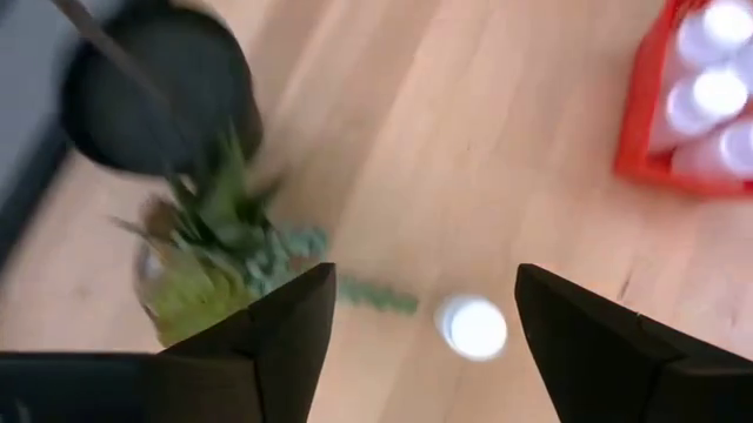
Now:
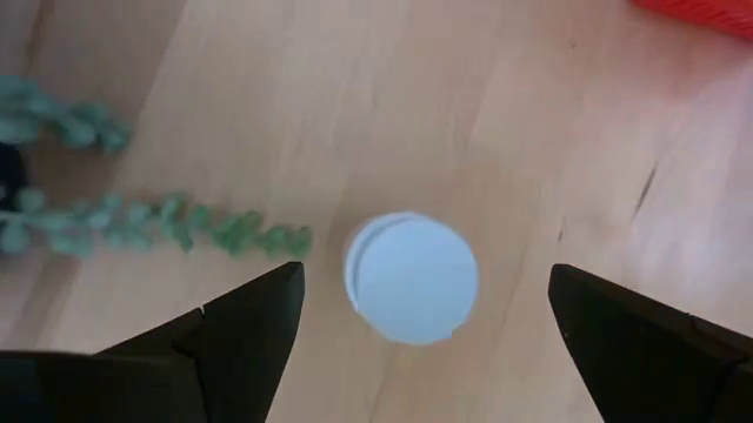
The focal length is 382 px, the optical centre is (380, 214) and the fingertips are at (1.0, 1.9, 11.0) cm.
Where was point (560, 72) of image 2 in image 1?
[568, 212]
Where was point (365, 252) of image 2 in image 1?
[454, 317]
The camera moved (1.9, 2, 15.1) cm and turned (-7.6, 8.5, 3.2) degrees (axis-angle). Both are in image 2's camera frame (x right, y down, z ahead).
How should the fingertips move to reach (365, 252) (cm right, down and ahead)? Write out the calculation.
Match in image 1: (454, 317)
Lens distortion: small, but there's too little parallax to triangulate reliably
Depth by eye ≈ 10.9 cm
Right of the camera = (x - centre x) × depth / focal length = (365 - 380) × 10.9 / 382 = -0.4 cm
Down from the camera = (y - centre y) × depth / focal length = (252 - 214) × 10.9 / 382 = 1.1 cm
From the fingertips = (right, down, depth) - fingertips = (-0.4, 1.1, 10.9) - (1.0, 1.9, 11.0) = (-1.4, -0.8, -0.1) cm
Between the fingers? yes
